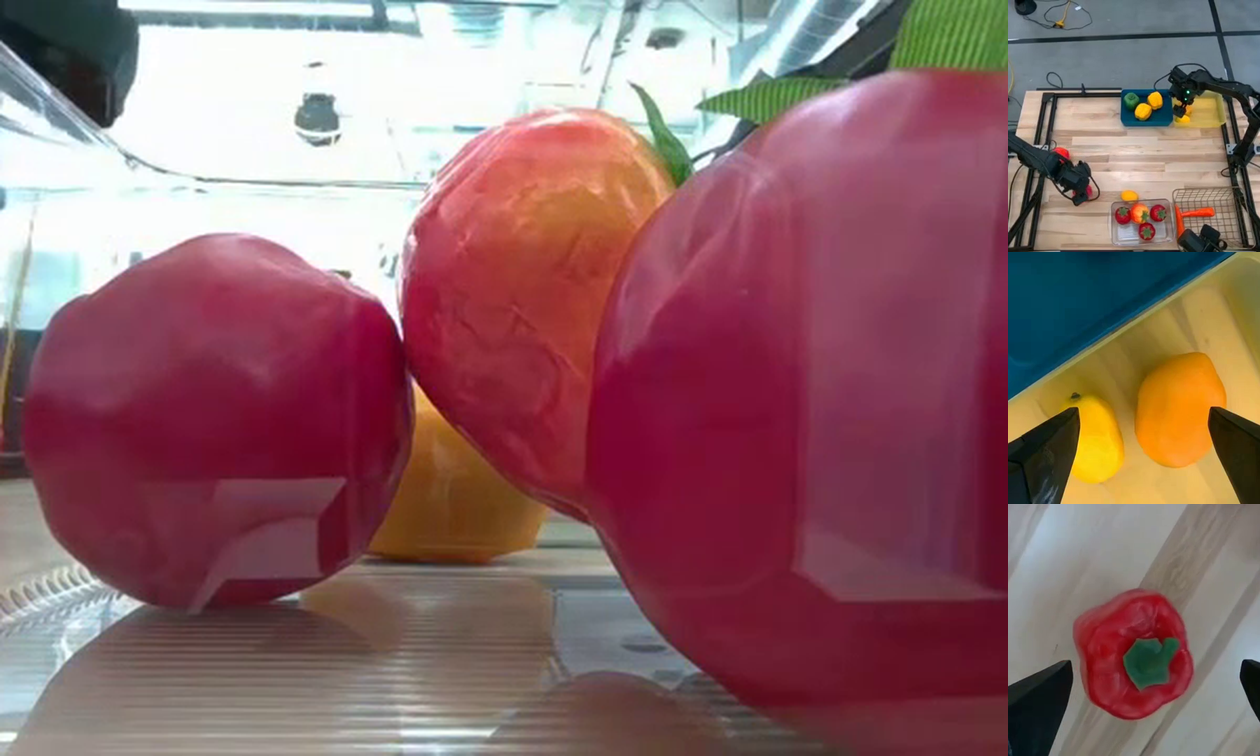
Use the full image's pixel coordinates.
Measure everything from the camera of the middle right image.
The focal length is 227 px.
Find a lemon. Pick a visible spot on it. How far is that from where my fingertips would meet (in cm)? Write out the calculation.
Where the fingertips would meet: at (1146, 419), depth ≈ 10.9 cm
Lemon: at (1094, 442), depth ≈ 14.5 cm
Forward = object depth - fingertip depth = 14.5 - 10.9 = 3.6 cm
Right of the fingertips ≈ -3.0 cm
Down from the fingertips ≈ 2.1 cm
Straight-line distance = √(forward² + right² + down²) = √(3.6² + (-3.0)² + 2.1²) = 5.1 cm
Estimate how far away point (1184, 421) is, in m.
0.13
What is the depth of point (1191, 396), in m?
0.13
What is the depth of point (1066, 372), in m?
0.18
